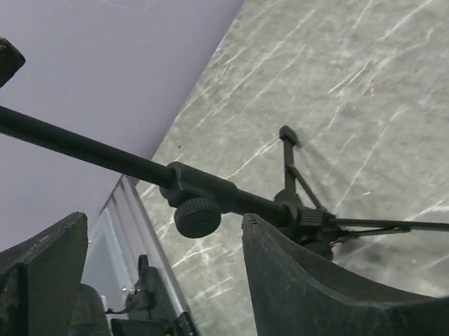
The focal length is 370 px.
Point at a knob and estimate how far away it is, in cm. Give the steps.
Pixel: (196, 215)
Edge pixels: (175, 225), (220, 210)
Size in pixels = √((220 - 175)² + (225 - 210)²) = 47 px
Physical size ≈ 2.2 cm
Distance from the camera = focal length × physical size / size in pixels = 370 × 2.2 / 47 = 17.3 cm
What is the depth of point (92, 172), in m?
0.58
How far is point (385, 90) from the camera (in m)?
0.27
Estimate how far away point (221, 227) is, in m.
0.38
